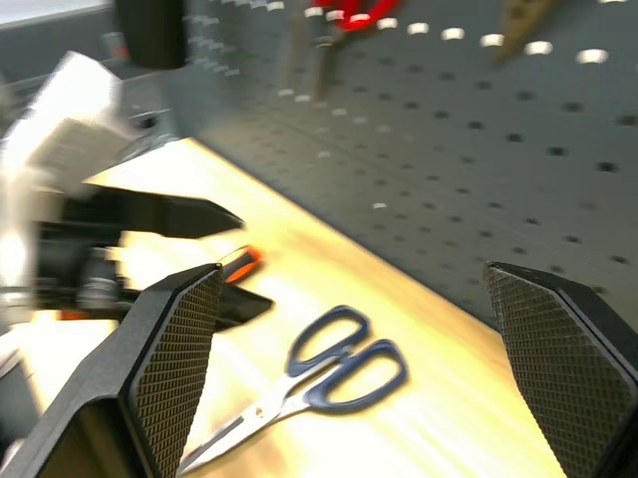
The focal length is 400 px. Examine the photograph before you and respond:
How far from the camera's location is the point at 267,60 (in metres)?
0.37

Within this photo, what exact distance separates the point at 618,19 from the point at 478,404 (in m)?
0.23

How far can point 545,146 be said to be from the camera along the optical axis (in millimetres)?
210

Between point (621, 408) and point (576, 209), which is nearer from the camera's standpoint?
point (621, 408)

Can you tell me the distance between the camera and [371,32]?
10.22 inches

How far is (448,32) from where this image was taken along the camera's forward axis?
220mm

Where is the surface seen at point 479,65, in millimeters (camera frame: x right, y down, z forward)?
(92, -97, 216)

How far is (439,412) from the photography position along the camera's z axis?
0.27 meters

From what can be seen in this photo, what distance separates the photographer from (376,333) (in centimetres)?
31.8

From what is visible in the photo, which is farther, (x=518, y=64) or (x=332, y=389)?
(x=332, y=389)

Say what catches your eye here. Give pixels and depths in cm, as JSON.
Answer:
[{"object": "screwdriver", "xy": [241, 264], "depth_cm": 37.2}, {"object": "scissors", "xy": [330, 374], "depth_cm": 28.6}]

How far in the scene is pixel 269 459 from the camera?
0.830 ft

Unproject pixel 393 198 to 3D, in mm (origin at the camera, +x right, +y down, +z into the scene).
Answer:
(66, -34, 329)

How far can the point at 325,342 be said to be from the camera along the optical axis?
0.32 m

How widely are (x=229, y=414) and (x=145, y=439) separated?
23.6 cm

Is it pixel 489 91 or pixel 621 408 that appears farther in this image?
pixel 489 91

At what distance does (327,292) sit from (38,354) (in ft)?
0.85

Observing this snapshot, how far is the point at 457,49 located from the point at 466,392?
0.22 metres
